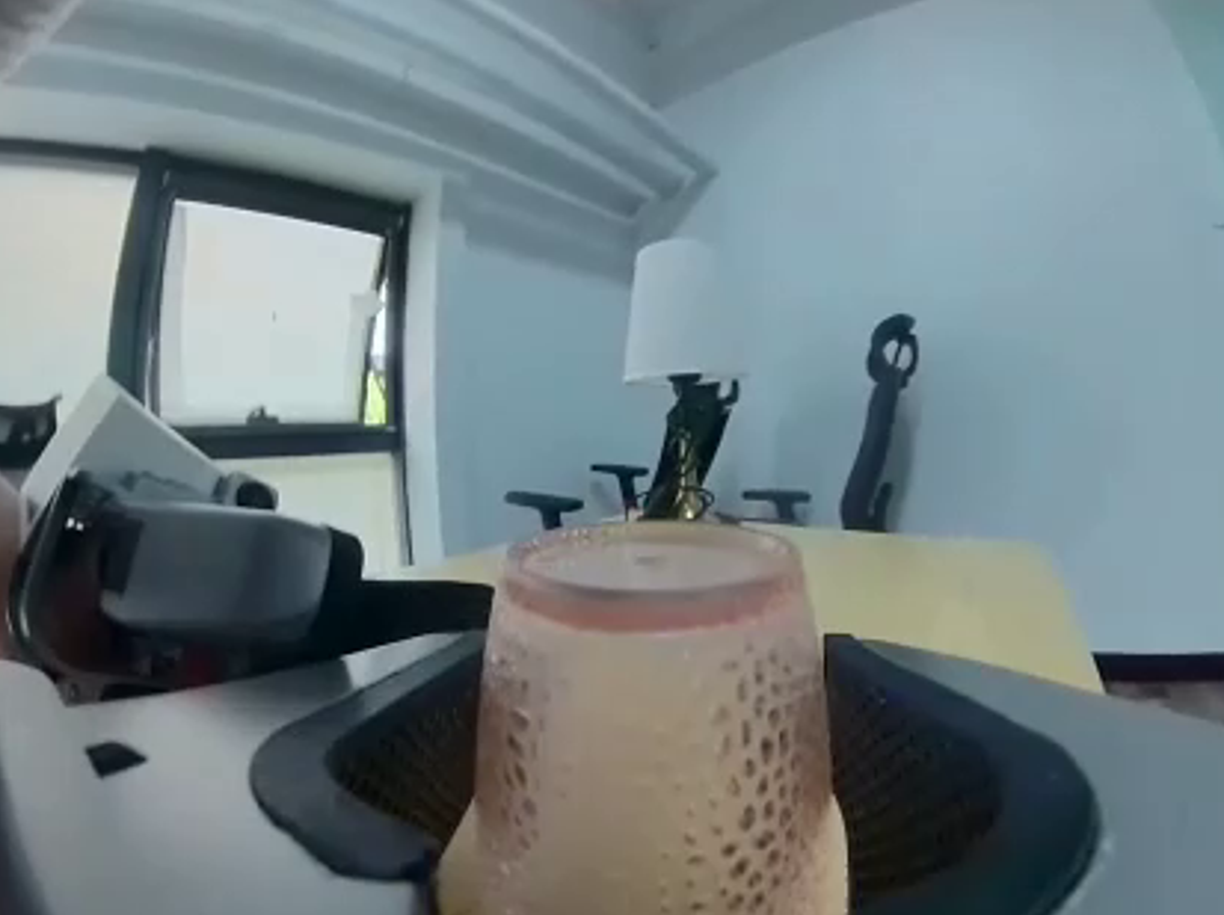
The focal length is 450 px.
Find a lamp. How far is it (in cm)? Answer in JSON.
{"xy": [686, 342], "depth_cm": 50.1}
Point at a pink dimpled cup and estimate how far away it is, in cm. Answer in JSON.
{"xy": [653, 721], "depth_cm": 6.1}
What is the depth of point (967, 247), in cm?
119.9
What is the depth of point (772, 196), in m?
1.619
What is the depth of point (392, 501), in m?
1.531
